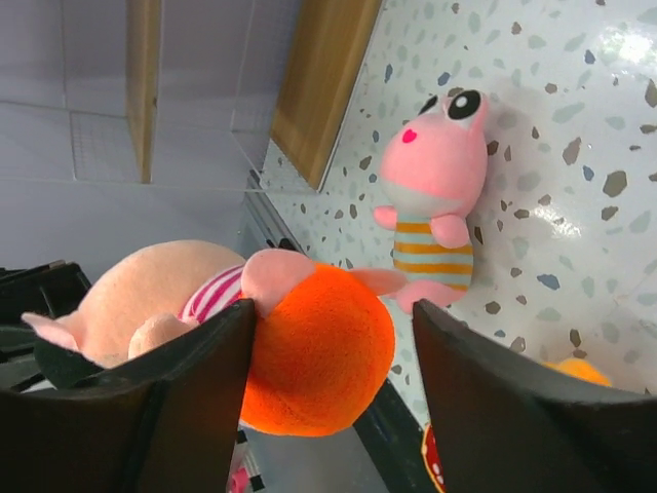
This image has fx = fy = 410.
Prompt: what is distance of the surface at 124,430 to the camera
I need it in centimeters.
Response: About 5.6 centimeters from the camera.

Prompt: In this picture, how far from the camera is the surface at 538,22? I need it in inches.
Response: 12.8 inches.

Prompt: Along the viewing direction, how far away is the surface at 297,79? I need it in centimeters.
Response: Around 62.6 centimeters.

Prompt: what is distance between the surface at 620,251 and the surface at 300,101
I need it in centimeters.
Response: Roughly 48.2 centimeters.

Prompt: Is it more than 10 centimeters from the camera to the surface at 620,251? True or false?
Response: True

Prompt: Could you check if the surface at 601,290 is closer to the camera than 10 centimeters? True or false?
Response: False

